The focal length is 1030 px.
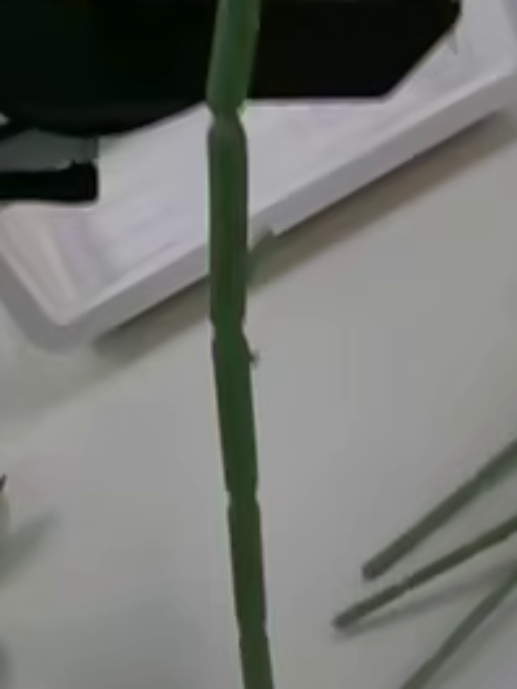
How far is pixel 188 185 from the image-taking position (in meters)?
0.739

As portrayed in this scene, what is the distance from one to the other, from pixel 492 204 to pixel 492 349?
0.123 meters

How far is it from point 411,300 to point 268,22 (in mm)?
383

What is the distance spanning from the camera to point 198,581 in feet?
1.512

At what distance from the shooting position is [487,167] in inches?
24.50

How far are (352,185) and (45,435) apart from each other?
235 millimetres

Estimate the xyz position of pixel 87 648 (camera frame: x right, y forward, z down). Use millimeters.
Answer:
(-77, 455, 136)

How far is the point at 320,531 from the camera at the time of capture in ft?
1.496

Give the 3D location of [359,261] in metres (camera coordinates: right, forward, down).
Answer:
(0.058, 0.599, -0.049)

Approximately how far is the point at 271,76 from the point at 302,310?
0.399 m

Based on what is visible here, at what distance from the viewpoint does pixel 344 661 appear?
15.84 inches

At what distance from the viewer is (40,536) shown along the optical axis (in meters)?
0.525

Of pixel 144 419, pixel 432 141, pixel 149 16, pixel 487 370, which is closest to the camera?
pixel 149 16

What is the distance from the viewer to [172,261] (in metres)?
0.601

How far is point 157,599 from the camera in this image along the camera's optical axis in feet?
1.516

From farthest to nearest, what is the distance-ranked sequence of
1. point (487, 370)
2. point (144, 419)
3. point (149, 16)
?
point (144, 419) > point (487, 370) > point (149, 16)

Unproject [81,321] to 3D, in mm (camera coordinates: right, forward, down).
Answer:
(-104, 598, -14)

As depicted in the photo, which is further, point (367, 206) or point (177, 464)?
point (367, 206)

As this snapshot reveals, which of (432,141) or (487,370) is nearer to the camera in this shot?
(487,370)

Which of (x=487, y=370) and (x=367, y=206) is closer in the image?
(x=487, y=370)

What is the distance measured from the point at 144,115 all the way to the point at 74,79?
0.057ft

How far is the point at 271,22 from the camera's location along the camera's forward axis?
0.181m

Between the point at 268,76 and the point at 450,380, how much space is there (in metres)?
0.330
